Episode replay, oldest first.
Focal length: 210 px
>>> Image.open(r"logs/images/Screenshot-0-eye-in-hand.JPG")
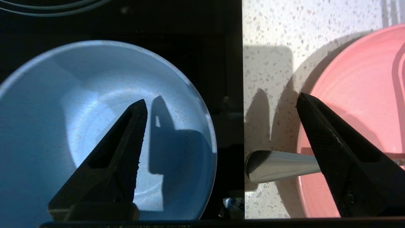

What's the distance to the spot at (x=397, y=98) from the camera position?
6.5 in or so.
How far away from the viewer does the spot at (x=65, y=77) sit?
About 5.1 in.
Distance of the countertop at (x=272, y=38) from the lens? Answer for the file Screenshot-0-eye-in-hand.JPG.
About 6.8 in.
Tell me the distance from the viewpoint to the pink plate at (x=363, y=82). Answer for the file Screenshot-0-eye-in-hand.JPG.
Estimated at 6.5 in.
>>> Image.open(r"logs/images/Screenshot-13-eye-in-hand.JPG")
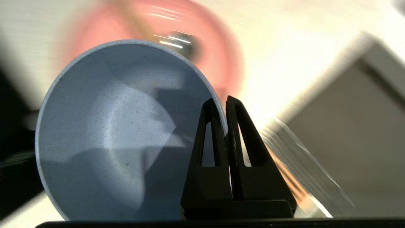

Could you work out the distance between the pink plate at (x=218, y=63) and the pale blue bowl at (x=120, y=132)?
Somewhere around 6.3 in.
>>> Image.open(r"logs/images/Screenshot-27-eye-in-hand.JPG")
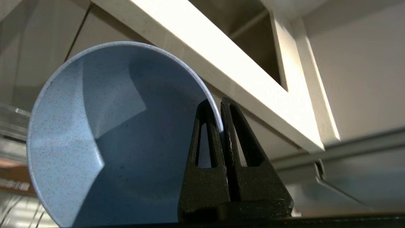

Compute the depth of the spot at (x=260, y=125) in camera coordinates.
Maybe 21.0 in.
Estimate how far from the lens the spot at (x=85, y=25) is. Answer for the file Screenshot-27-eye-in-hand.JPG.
I'd estimate 12.2 in.
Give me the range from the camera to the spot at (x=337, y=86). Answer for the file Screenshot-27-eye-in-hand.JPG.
The depth is 24.4 in.
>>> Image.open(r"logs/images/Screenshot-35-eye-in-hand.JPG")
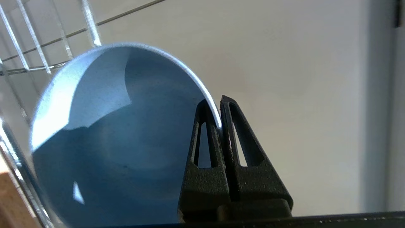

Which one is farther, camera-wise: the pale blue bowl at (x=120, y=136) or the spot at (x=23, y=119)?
The spot at (x=23, y=119).
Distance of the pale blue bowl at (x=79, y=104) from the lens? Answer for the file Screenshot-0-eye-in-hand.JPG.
Approximately 5.9 in.
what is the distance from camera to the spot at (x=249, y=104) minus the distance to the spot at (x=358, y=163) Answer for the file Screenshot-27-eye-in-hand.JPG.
-5.4 in, approximately.
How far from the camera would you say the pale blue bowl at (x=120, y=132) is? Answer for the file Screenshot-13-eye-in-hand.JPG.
Somewhere near 7.1 in.
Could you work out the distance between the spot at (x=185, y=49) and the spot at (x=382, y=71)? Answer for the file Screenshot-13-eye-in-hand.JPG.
Best guess: 12.5 in.
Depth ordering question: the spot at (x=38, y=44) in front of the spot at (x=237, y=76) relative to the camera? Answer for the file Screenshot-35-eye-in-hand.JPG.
nope
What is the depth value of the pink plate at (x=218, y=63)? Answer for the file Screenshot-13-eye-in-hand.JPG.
Its depth is about 10.9 in.
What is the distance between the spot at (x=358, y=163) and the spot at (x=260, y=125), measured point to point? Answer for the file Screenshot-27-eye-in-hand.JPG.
Roughly 12.1 in in a straight line.
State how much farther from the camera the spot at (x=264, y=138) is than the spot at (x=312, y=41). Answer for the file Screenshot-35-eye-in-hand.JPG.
2.3 in.
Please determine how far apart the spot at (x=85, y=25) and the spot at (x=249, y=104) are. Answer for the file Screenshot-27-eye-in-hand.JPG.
Roughly 12.5 in.
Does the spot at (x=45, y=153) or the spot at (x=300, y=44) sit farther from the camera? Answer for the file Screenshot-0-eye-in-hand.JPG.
It would be the spot at (x=300, y=44).
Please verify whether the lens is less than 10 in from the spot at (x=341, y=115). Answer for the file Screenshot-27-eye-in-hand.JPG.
nope
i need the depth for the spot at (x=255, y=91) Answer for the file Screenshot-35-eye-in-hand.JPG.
Around 9.0 in.
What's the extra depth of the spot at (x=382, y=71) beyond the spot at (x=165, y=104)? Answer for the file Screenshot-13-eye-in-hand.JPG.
Roughly 5.8 in farther from the camera.
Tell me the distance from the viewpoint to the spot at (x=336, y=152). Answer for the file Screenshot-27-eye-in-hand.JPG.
The camera is 23.4 in from the spot at (x=336, y=152).
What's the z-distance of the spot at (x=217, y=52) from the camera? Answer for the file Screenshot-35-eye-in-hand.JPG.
It's roughly 9.0 in from the lens.
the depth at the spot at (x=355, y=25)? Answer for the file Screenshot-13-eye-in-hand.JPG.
The depth is 13.3 in.
